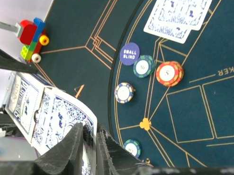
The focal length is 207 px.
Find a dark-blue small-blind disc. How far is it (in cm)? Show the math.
Pixel: (130, 53)
Endpoints: (129, 42), (129, 65)
Size in the image = 65 - 42 = 23 px
Physical size ≈ 4.9 cm
Distance = focal length × physical size / size in the image = 207 × 4.9 / 23 = 44.1 cm
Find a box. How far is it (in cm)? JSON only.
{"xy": [21, 100], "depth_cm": 24.1}
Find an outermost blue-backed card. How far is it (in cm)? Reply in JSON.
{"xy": [68, 119], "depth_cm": 16.9}
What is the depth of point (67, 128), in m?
0.171
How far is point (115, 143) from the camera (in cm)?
10.2
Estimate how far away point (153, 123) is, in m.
0.394
